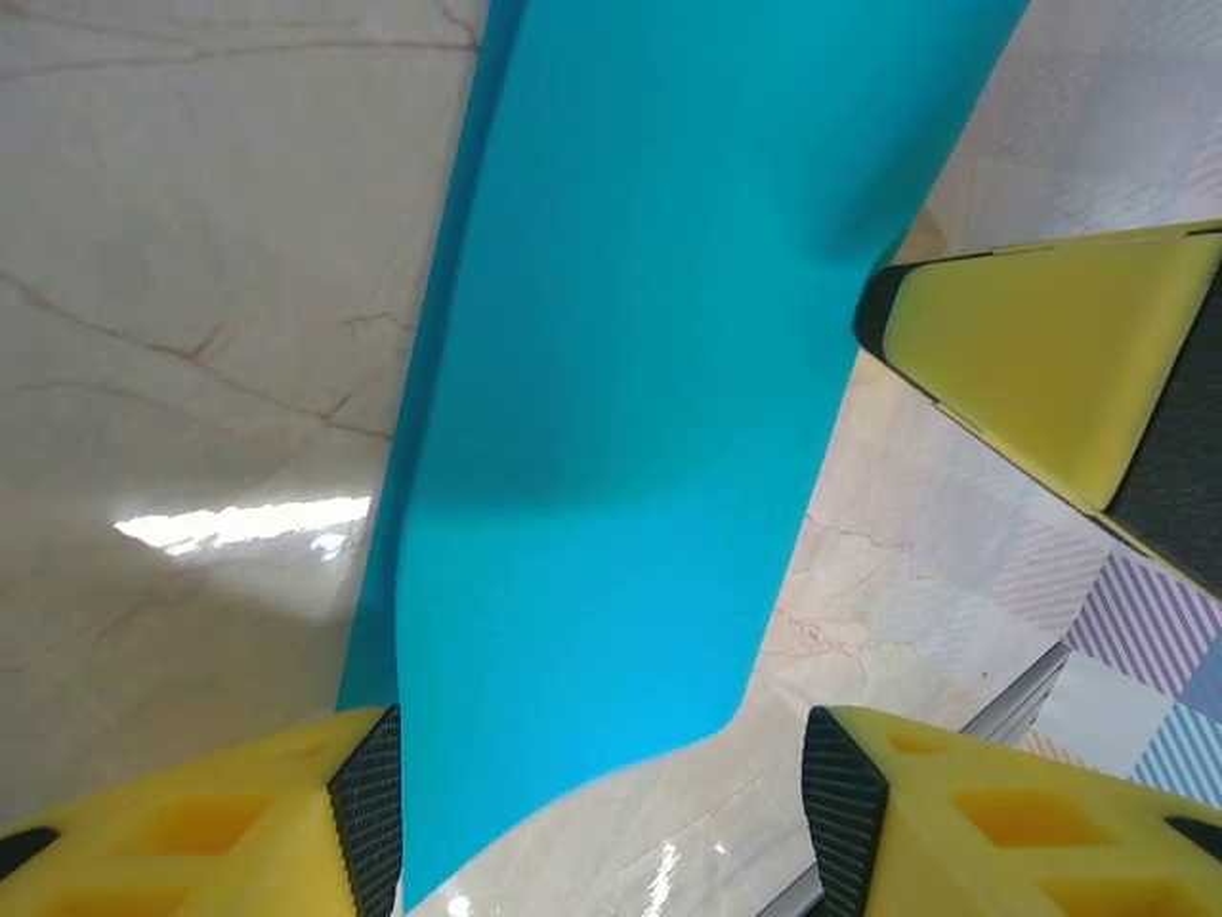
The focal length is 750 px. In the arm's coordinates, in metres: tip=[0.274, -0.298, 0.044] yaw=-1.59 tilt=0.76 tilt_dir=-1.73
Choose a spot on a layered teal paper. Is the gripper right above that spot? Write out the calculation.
Layered teal paper: pixel (690, 176)
Where the gripper would land: (484, 638)
Error right in the picture ≈ 0.037 m
Error up in the picture ≈ 0.060 m
Picture right, in the arm's axes = (cos(yaw), sin(yaw)) = (cos(-1.59), sin(-1.59)) = (-0.019, -1.000)
Picture up, in the arm's axes = (-sin(yaw), cos(yaw)) = (1.000, -0.019)
Move = error right × picture right + error up × picture up = 0.037 × (-0.019, -1.000) + 0.060 × (1.000, -0.019) = (0.059, -0.038) m
New position = tip + move = (0.274, -0.298) + (0.059, -0.038) = (0.333, -0.336) m
Length of the move = √(0.059² + (-0.038)²) = 0.070 m
Lined up (within 0.02 m)? 0.070 ≥ 0.02, so no
